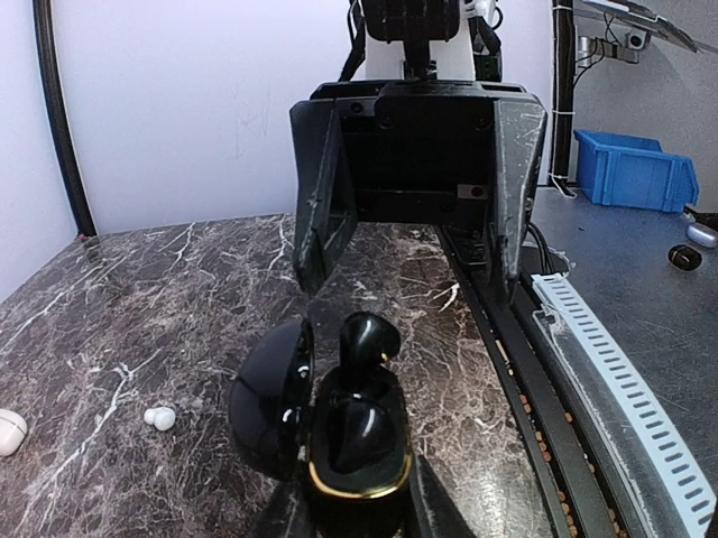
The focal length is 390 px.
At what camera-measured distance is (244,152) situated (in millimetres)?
678

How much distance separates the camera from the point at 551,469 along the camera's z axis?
8.36 inches

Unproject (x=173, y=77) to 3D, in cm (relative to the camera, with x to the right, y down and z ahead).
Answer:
(-33.0, -36.0, 60.6)

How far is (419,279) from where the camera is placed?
1.409 feet

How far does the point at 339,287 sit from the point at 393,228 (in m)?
0.18

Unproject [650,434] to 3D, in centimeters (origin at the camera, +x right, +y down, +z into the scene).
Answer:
(21.9, 12.0, 20.4)

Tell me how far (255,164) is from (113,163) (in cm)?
31.9

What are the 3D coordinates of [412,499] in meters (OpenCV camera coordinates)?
(0.013, 0.048, 0.071)

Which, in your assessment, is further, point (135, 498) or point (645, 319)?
point (645, 319)

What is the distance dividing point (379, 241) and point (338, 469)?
46.3cm

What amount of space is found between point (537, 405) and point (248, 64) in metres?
0.66

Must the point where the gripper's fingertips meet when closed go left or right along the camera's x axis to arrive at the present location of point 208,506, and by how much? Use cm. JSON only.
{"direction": "left", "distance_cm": 9.3}

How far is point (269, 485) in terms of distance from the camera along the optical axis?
21.9 centimetres

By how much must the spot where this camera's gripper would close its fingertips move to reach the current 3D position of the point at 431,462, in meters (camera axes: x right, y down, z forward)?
(0.051, 0.071, 0.135)

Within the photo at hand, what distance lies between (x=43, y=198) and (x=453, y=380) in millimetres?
810

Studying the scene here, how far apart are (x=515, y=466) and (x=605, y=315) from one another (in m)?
0.21

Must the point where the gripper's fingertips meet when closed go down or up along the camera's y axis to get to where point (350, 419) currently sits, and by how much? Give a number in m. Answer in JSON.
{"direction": "up", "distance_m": 0.023}

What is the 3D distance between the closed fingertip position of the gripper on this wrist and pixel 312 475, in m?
0.03

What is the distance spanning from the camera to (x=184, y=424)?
26.7 cm

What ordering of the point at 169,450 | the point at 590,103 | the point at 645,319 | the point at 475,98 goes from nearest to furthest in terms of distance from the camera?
the point at 475,98 → the point at 169,450 → the point at 645,319 → the point at 590,103

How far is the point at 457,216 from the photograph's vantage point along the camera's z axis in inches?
6.98

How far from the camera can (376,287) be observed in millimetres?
422

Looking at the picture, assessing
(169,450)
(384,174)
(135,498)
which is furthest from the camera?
(169,450)

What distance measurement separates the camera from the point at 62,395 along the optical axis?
11.36 inches

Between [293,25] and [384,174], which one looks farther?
[293,25]

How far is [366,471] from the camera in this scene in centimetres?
6.9

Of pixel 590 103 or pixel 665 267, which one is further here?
pixel 590 103
